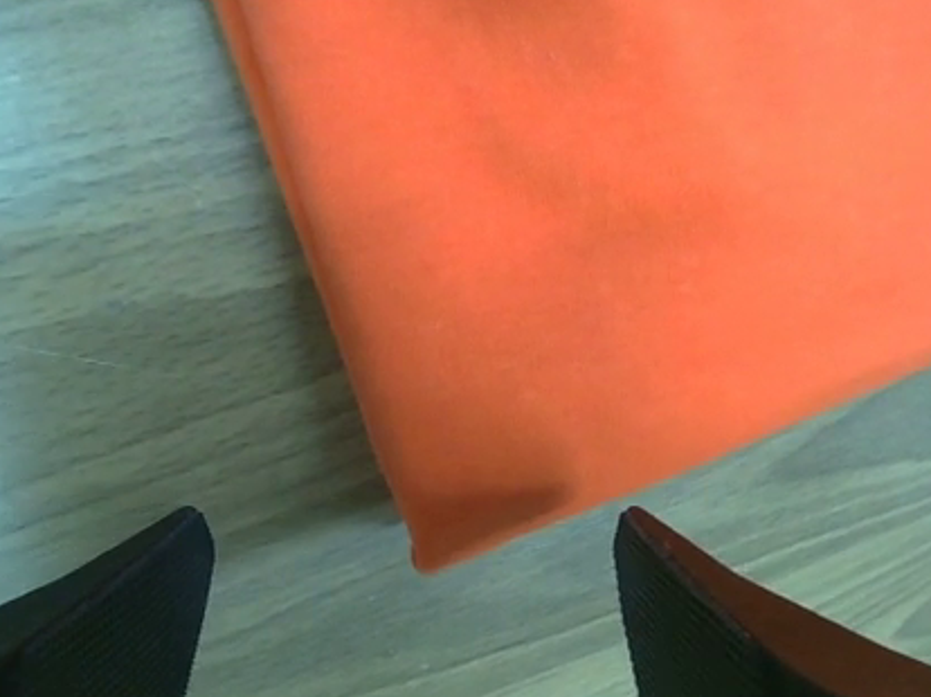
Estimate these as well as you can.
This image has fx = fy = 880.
range to the orange cloth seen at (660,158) from gripper tips: 7.4 cm
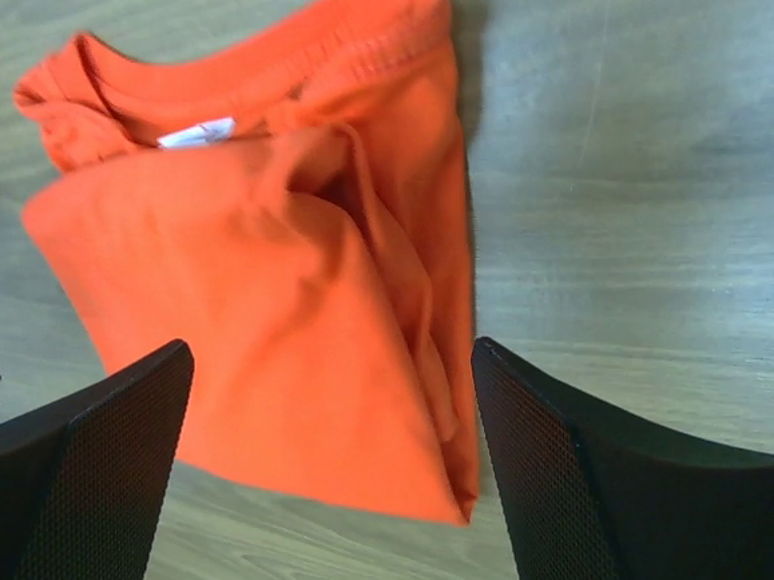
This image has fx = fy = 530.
range to the orange cloth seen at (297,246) from gripper tips: 4.9 cm
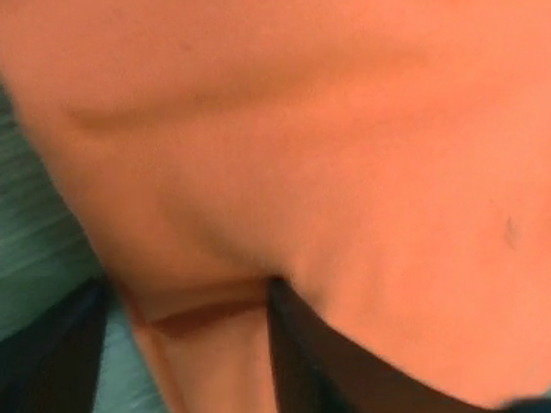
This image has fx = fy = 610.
range to the orange cloth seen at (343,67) from gripper tips: 6.5 cm
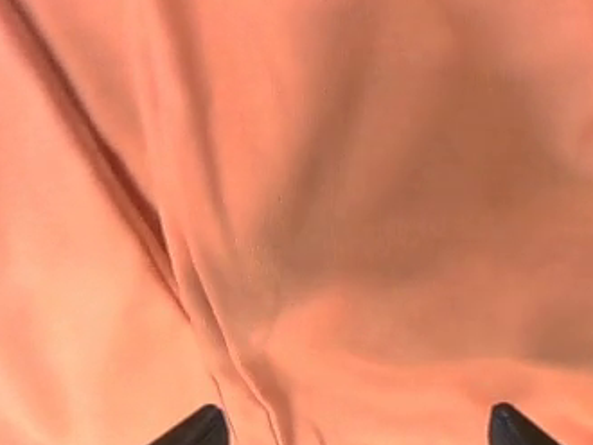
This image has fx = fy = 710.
range to the orange cloth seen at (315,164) from gripper tips: 5.5 cm
